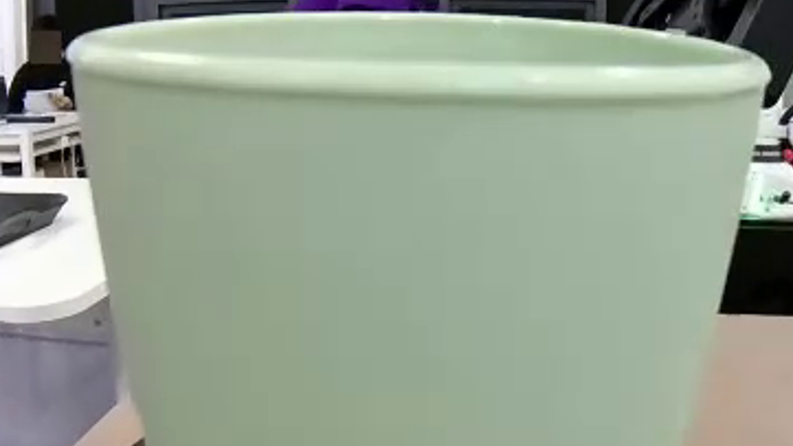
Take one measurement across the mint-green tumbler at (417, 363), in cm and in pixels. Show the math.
Actual span ~ 6.5 cm
Endpoints: (126, 370), (704, 357)
Span in pixels = sqrt((704 - 126)**2 + (370 - 357)**2) = 578 px
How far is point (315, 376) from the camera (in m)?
0.071
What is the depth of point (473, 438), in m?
0.073
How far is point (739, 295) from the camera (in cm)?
155.5
